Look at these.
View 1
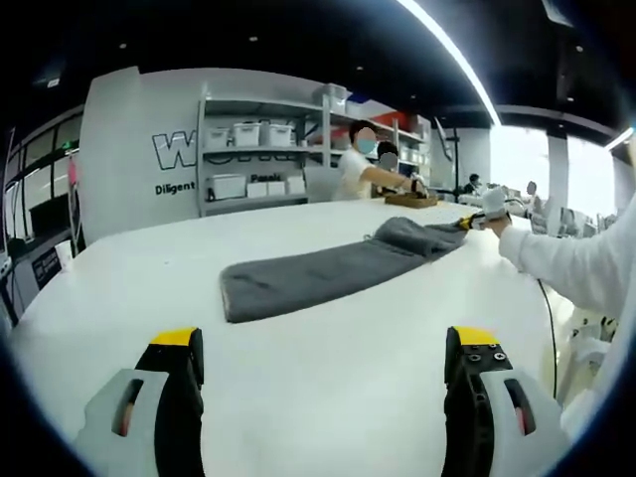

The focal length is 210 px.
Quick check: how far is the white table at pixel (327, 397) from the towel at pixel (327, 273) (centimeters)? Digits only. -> 22.5
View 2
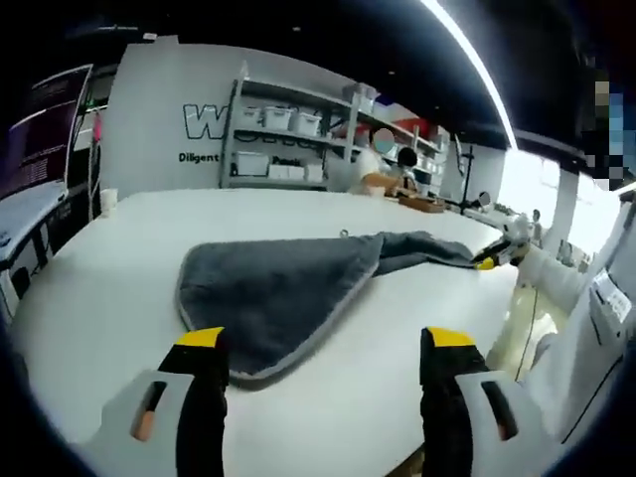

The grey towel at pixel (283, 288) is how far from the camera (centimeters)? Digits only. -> 26.7
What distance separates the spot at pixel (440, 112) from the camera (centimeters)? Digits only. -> 360.2
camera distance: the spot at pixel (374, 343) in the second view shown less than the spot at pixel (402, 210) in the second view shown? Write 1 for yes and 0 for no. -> 1
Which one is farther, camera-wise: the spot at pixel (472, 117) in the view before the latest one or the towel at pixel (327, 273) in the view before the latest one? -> spot at pixel (472, 117) in the view before the latest one
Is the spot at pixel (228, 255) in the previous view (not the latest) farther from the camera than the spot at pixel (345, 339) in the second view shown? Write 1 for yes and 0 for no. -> 1
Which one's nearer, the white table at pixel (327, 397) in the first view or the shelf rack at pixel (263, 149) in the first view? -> white table
